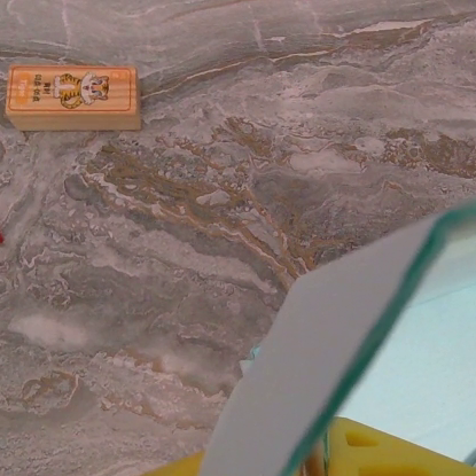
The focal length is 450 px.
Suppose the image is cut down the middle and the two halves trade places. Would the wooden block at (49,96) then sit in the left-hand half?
No.
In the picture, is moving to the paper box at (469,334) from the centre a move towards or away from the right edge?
Towards.
